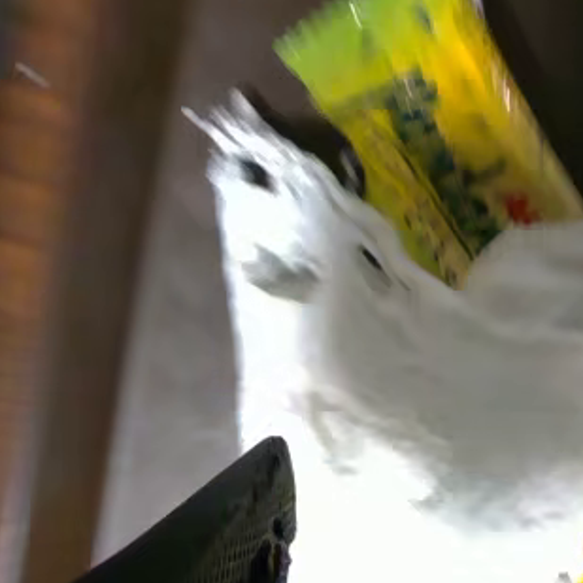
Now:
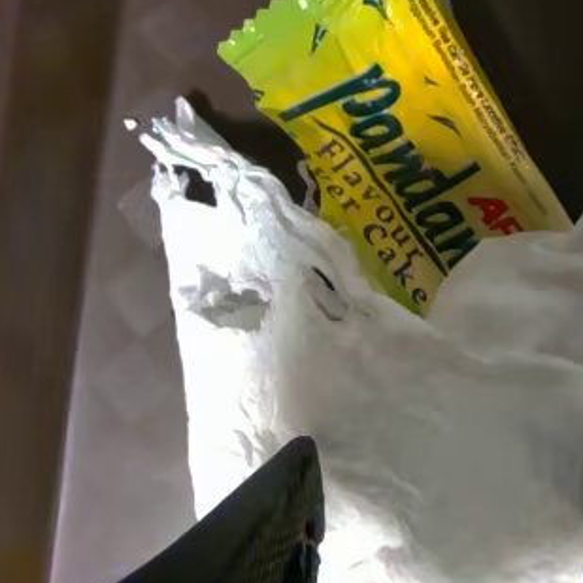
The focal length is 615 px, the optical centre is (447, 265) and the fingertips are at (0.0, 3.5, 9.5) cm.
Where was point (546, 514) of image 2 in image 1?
[560, 470]
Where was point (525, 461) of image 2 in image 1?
[544, 422]
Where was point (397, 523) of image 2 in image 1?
[426, 474]
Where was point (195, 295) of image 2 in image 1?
[253, 269]
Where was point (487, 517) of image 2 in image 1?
[508, 471]
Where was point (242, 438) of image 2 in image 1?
[291, 397]
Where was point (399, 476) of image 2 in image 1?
[431, 431]
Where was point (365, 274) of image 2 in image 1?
[406, 254]
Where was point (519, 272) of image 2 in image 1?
[539, 258]
